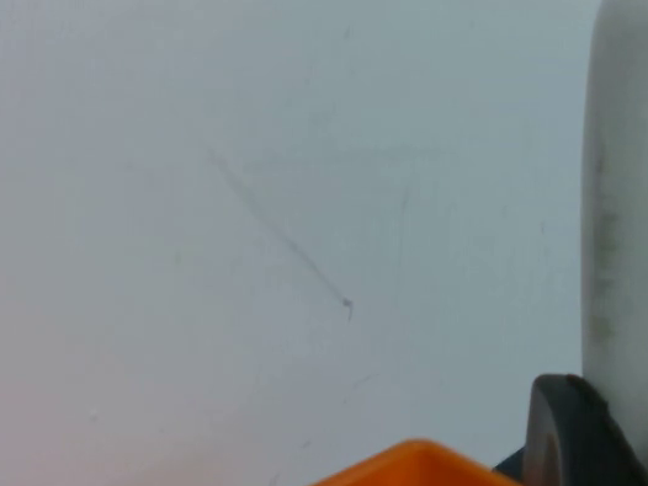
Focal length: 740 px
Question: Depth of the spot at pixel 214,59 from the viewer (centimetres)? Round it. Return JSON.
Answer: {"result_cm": 26}

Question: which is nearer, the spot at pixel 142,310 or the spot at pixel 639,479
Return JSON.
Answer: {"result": "spot at pixel 639,479"}

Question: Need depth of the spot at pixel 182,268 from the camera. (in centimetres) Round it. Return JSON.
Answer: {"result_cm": 26}

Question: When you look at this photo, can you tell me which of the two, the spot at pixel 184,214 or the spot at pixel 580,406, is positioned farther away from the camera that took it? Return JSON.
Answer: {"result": "spot at pixel 184,214"}

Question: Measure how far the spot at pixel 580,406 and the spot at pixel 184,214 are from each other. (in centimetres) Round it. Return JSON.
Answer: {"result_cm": 18}

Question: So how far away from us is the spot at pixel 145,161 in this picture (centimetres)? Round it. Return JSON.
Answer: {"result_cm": 25}

